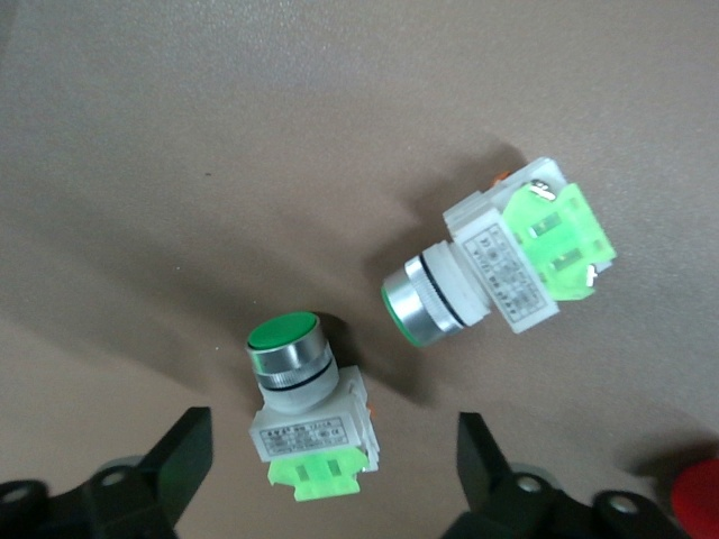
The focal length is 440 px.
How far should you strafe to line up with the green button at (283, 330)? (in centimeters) 1.7 left
